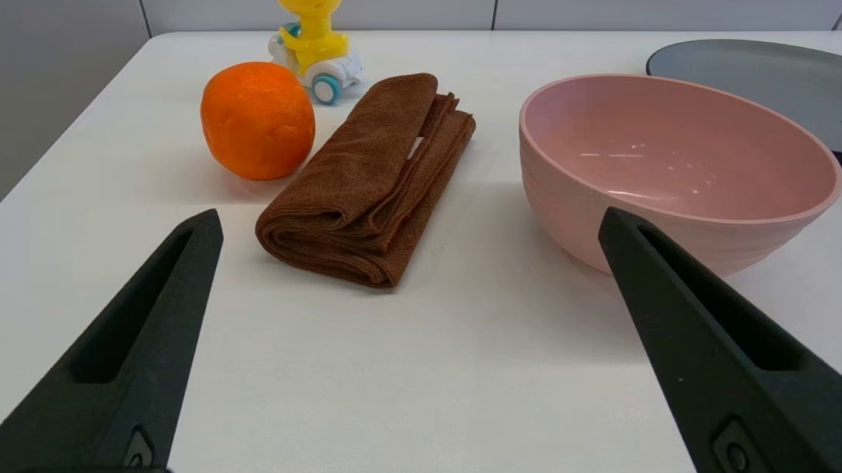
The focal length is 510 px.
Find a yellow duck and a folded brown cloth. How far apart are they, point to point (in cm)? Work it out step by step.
Yellow duck: pixel (314, 25), depth ≈ 41.6 cm
Folded brown cloth: pixel (368, 180), depth ≈ 29.6 cm
Gap in the image plane ≈ 15.2 cm
Depth gap = 41.6 − 29.6 = 12.0 cm
Distance = √(gap in the image plane² + depth gap²) = √(15.2² + 12.0²) = 19.4 cm
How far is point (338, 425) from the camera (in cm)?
21.6
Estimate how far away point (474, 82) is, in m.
0.477
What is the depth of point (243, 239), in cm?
30.7
